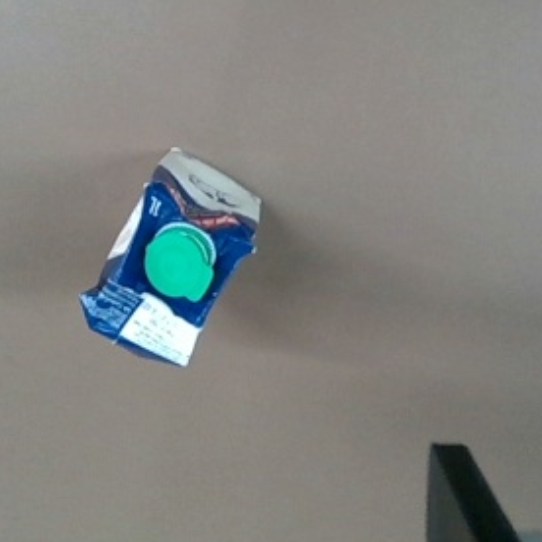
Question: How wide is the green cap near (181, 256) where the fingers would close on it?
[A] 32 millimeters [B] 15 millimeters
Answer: A

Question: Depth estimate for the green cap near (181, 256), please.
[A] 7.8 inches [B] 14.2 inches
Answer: B

